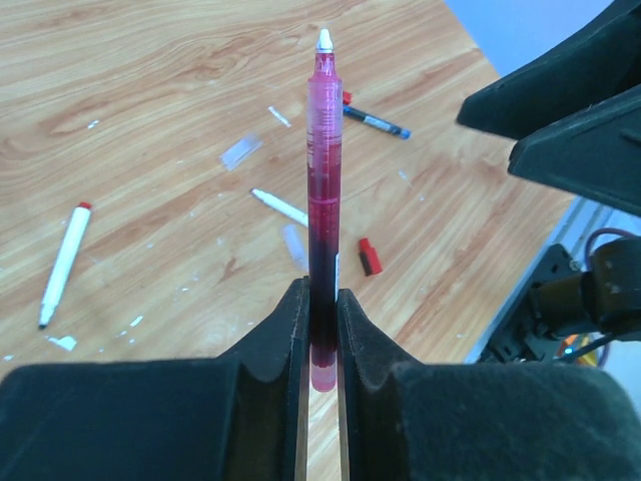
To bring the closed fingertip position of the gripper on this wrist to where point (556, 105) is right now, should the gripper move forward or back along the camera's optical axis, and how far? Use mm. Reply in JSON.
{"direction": "forward", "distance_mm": 31}

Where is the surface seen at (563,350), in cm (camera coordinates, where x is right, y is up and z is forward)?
(26.0, -11.7, 42.5)

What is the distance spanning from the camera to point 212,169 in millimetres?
323

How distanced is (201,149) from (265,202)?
6.8cm

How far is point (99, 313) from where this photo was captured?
255mm

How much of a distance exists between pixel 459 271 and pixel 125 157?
32.9 centimetres

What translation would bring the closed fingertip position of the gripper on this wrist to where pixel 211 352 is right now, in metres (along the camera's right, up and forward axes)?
(-0.081, -0.059, 0.129)

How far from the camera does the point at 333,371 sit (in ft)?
0.45

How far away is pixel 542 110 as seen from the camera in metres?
0.18

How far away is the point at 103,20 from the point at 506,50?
1.811 ft

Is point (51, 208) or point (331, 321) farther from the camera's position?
point (51, 208)

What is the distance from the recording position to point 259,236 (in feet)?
1.06

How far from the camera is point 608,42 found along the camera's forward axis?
0.548 feet

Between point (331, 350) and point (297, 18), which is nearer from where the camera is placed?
point (331, 350)

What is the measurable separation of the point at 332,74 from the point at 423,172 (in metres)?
0.35

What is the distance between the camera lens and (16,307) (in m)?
0.24

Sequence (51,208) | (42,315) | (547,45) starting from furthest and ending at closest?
(547,45)
(51,208)
(42,315)

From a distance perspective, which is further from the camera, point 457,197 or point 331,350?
point 457,197

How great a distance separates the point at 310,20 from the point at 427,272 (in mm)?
303

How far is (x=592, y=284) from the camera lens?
1.240ft

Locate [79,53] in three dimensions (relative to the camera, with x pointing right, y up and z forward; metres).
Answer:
(-0.194, 0.149, 0.303)

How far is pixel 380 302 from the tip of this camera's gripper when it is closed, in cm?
21.5

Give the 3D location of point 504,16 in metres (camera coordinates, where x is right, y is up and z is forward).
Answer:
(0.265, 0.339, 0.576)

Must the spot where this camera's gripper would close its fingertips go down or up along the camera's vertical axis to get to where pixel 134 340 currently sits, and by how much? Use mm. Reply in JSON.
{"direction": "down", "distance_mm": 46}

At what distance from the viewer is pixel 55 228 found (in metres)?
0.26

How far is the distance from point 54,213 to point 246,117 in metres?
0.17

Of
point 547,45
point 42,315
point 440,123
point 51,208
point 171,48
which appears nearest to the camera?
point 42,315
